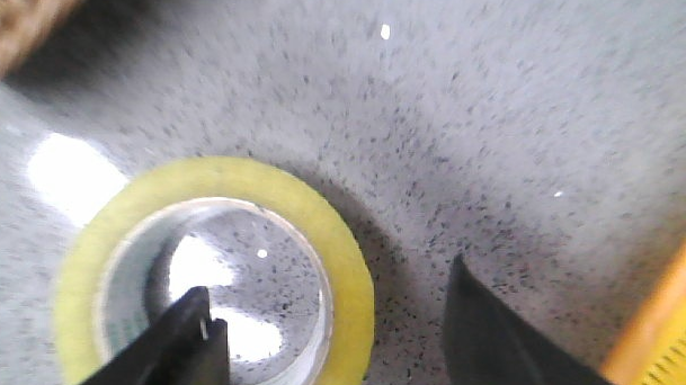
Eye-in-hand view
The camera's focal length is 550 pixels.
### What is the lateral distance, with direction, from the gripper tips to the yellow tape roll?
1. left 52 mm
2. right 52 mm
1. left 52 mm

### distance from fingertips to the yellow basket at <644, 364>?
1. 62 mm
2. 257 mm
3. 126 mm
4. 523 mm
3. 126 mm

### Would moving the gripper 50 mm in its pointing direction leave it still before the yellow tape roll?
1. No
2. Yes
2. Yes

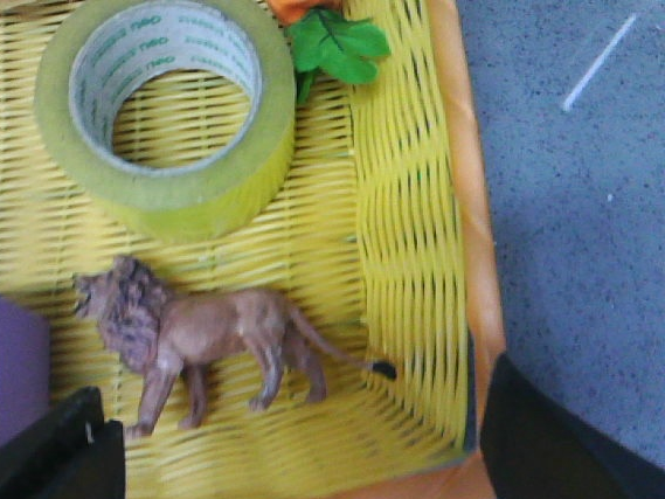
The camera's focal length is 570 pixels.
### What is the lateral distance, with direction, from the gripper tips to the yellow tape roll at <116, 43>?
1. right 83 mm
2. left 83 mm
2. left 83 mm

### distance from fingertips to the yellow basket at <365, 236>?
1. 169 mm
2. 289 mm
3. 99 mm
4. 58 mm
1. 169 mm

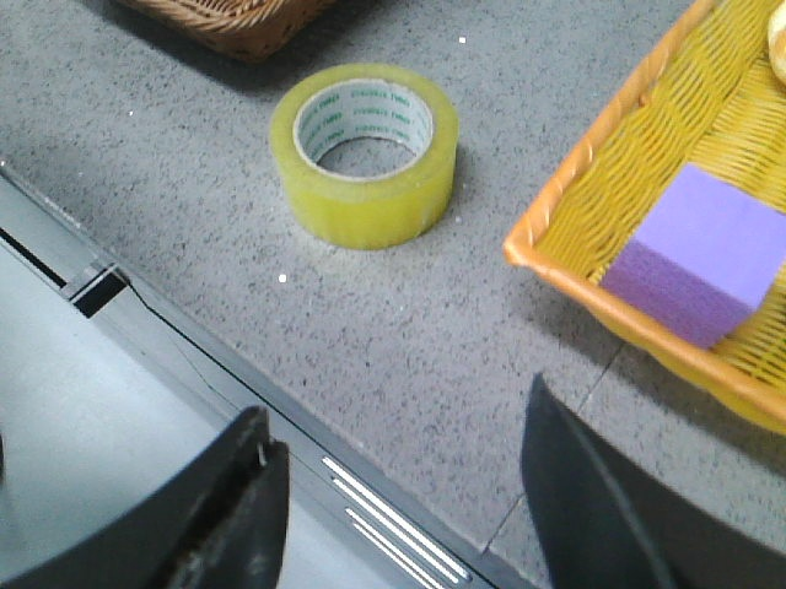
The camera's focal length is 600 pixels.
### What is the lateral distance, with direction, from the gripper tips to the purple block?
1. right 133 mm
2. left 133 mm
1. right 133 mm

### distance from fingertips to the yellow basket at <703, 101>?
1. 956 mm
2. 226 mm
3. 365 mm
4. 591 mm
3. 365 mm

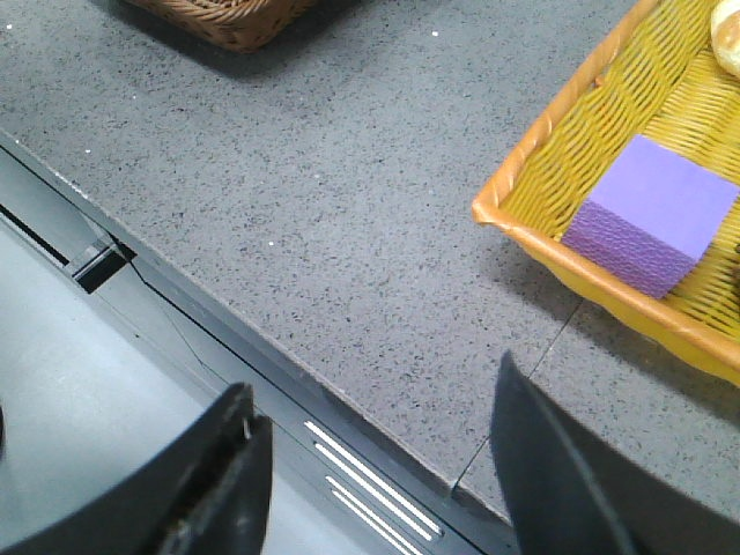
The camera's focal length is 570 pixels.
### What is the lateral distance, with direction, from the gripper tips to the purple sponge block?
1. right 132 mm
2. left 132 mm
1. right 132 mm

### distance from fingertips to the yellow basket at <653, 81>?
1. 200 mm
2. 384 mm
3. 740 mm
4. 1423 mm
2. 384 mm

